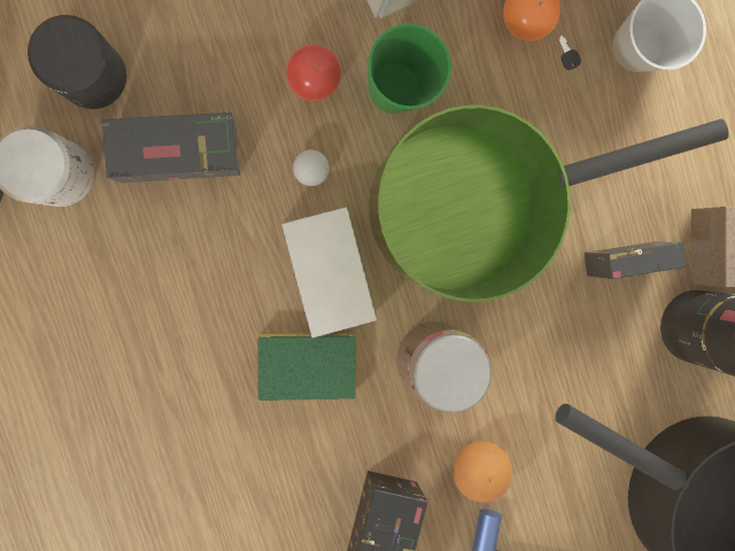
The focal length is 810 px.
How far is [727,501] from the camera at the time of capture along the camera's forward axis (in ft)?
3.220

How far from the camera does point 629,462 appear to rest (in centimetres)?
84.0

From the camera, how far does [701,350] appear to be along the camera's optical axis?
879 millimetres

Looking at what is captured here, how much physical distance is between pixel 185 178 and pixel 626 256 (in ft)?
1.617

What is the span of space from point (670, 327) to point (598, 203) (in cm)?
16.7

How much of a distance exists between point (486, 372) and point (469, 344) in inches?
1.34

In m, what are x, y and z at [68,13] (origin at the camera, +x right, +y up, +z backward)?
(-0.326, 0.286, -0.879)

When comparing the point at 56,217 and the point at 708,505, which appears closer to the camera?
the point at 56,217

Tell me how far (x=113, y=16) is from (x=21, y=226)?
0.825 ft

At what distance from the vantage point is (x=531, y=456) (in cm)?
95.7

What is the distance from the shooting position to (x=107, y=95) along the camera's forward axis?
848mm

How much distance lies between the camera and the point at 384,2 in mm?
862

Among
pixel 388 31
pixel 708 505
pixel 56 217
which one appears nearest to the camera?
pixel 388 31

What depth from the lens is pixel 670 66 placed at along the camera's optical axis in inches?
35.08

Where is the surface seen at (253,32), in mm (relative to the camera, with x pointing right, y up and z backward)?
(-128, 271, -901)

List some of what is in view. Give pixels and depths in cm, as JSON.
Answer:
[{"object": "pot", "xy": [489, 199], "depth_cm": 93.4}, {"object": "ball", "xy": [310, 168], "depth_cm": 87.5}, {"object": "jar", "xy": [443, 366], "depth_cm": 82.5}, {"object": "cup", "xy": [407, 68], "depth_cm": 91.7}]

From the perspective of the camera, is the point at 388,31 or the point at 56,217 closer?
the point at 388,31

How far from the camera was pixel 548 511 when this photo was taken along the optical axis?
96.2 centimetres
